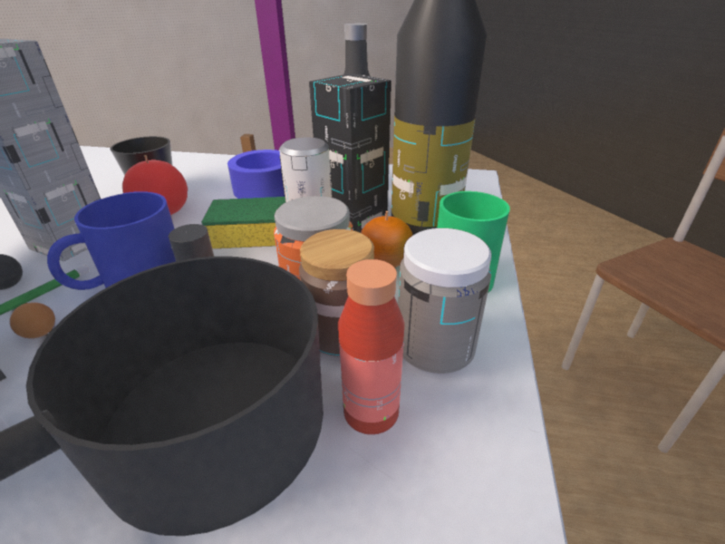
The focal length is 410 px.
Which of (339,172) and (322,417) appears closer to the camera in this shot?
(322,417)

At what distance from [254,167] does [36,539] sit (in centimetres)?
55.4

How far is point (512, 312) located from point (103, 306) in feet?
1.181

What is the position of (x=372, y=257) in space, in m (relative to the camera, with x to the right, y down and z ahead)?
(0.008, -0.011, 0.331)

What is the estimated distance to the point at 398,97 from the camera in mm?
430

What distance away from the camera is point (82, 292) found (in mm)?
453

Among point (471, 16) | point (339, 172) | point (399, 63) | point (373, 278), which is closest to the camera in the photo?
point (373, 278)

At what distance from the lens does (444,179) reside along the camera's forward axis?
1.483ft

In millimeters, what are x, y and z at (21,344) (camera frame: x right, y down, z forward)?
(-320, 68, 387)

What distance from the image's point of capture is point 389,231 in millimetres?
449

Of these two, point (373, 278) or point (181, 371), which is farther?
point (181, 371)

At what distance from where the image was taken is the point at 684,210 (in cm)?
223.6

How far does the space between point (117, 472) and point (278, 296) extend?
16.1cm

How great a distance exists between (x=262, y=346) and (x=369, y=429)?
5.13 inches

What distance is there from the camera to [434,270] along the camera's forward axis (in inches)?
11.59

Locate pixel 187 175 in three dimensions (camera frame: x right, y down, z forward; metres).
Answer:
(-0.310, -0.171, 0.730)

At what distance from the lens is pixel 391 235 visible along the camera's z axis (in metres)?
0.447

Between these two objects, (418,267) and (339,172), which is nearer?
(418,267)

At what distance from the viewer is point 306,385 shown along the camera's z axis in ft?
0.831

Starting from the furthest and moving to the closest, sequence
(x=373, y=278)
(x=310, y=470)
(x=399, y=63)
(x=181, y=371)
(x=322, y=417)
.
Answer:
(x=399, y=63) → (x=181, y=371) → (x=322, y=417) → (x=310, y=470) → (x=373, y=278)

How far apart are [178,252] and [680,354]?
191.7 centimetres

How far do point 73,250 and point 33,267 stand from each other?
46 mm

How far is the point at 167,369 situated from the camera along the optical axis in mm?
355
